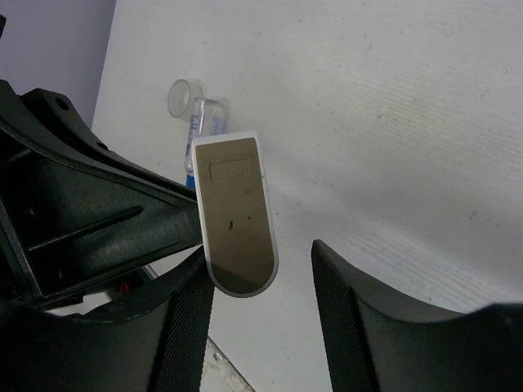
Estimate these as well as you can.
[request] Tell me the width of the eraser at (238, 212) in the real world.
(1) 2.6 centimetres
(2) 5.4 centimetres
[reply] (1) 2.6 centimetres
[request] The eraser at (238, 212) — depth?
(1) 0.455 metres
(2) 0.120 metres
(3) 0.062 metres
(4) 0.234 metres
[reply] (2) 0.120 metres
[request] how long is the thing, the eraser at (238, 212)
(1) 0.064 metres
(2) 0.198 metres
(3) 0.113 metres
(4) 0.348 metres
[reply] (1) 0.064 metres
